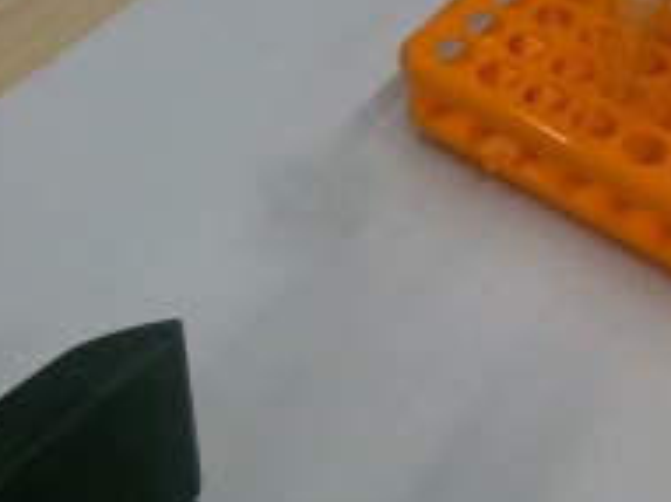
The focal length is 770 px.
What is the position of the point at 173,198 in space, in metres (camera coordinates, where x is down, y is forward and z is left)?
(-0.022, 0.349, 0.066)

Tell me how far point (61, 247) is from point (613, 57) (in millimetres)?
235

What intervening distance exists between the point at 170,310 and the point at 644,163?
196mm

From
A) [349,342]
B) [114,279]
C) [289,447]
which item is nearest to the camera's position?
[289,447]

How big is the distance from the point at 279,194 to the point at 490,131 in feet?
0.31

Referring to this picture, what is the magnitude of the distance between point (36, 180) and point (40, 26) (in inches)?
5.16

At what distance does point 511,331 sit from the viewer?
0.29 meters

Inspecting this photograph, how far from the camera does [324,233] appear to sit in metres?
0.33

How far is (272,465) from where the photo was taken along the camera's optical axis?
0.902ft

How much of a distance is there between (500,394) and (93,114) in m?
0.23

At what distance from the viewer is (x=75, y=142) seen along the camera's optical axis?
373 millimetres

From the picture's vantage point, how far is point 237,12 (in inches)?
16.32

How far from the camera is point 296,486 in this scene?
0.27m

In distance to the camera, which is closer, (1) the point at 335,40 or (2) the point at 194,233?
(2) the point at 194,233

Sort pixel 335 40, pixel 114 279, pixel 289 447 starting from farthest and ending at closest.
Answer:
pixel 335 40 > pixel 114 279 > pixel 289 447

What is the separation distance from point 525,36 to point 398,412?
0.547 ft

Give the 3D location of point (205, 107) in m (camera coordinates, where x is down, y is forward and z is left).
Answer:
(-0.066, 0.378, 0.057)

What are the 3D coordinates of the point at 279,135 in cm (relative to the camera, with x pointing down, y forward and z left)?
(-5.2, 36.4, 2.3)

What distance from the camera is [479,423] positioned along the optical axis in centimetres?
27.3

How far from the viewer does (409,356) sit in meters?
0.29

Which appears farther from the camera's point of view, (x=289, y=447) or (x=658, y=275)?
(x=658, y=275)

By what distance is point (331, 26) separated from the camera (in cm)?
40.3

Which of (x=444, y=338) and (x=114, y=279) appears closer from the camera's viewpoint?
(x=444, y=338)
